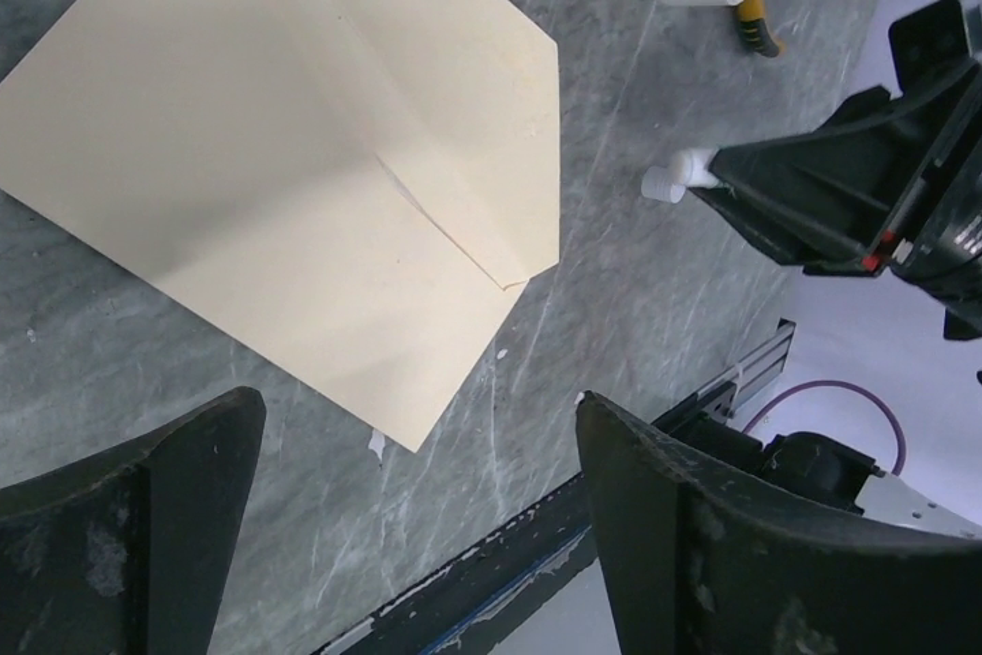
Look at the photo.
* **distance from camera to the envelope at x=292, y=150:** 20.1 centimetres
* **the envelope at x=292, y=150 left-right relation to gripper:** Left
